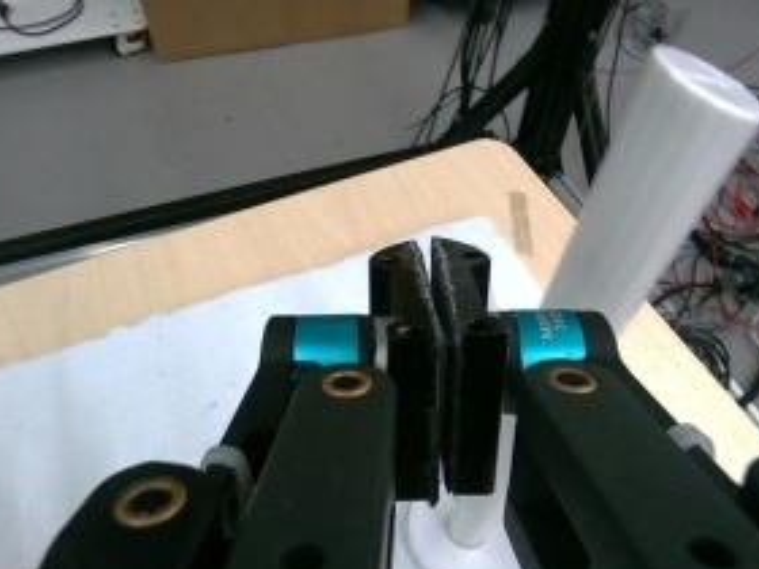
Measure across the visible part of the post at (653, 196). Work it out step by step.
Physical size ≈ 1.9 cm
Edge pixels: (596, 171), (697, 216)
Apparent size = √((697 - 596)² + (216 - 171)²) = 111 px
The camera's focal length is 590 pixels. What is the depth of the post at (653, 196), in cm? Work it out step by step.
Distance = focal length × physical size / apparent size = 590 × 1.9 / 111 = 10.1 cm
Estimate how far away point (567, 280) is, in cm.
12.9
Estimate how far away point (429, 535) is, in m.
0.287
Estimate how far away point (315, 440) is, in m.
0.065
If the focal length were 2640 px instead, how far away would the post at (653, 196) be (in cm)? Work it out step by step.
Distance = focal length × physical size / apparent size = 2640 × 1.9 / 111 = 45.2 cm
